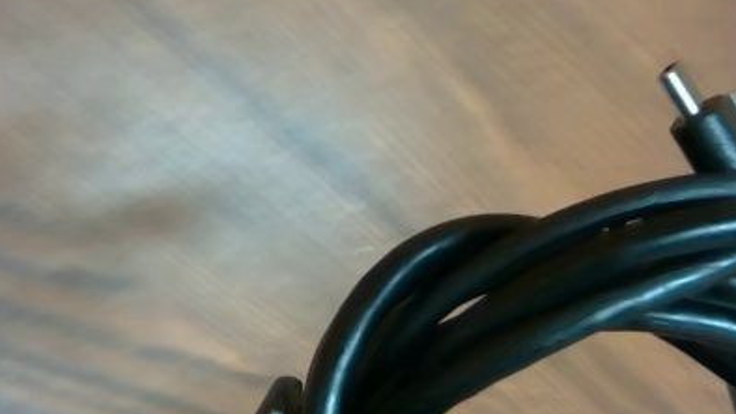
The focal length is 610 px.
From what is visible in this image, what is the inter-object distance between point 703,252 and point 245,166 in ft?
0.631

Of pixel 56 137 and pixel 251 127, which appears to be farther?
pixel 251 127

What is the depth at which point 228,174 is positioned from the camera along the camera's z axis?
0.243m

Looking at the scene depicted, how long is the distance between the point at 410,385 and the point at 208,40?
0.193m

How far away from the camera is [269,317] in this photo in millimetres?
251

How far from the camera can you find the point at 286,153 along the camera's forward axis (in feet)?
0.833

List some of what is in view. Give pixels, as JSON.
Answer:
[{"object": "tangled cables", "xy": [598, 256]}]

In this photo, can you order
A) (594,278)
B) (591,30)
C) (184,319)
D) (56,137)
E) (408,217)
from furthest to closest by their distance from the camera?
(591,30) → (408,217) → (184,319) → (56,137) → (594,278)

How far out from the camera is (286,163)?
0.254 m

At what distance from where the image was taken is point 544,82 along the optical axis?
12.57 inches

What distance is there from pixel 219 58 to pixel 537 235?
7.41 inches

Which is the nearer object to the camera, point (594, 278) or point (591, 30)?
point (594, 278)

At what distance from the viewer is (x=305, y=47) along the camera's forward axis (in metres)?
0.258

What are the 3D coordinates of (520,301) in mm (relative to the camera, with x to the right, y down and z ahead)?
(20, 13, 81)

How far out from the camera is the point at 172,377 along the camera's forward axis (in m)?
0.233

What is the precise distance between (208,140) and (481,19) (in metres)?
0.149

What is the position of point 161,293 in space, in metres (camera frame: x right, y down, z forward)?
(-0.079, 0.033, 0.231)

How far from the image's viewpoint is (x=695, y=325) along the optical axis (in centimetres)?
8.1
